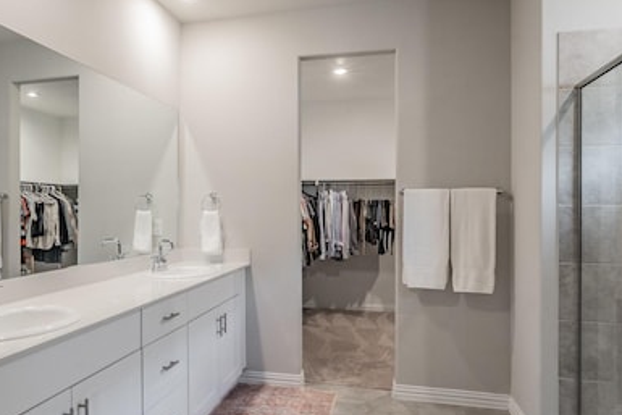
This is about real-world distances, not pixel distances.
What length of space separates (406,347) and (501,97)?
1.72m

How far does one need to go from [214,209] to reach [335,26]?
1.53 meters

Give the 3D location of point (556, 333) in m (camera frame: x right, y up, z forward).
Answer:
(1.22, -0.63, 2.30)

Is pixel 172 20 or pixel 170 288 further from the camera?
pixel 172 20

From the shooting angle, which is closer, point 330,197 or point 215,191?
point 215,191

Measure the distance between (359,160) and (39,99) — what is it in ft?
13.0

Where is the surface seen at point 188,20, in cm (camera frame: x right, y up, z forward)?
(-91, 137, 316)

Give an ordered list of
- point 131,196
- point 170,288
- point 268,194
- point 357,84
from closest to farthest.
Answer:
point 170,288
point 131,196
point 268,194
point 357,84

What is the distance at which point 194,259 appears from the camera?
318 cm

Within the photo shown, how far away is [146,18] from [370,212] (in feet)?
10.5

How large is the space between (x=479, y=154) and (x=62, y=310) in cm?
251

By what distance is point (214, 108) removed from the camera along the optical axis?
317cm

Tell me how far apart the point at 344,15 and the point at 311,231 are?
2.33 metres

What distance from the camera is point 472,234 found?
2826 mm

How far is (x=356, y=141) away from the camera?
5432mm

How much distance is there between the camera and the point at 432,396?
2.93m

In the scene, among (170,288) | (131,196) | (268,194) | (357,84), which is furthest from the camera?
(357,84)

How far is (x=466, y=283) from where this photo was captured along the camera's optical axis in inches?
111

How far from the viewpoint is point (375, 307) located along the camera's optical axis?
540cm

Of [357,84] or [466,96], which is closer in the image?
[466,96]

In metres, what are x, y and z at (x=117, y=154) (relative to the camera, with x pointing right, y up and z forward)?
(-1.15, 0.31, 2.49)

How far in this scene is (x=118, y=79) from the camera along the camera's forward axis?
8.09 ft

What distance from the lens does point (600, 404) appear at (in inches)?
86.7
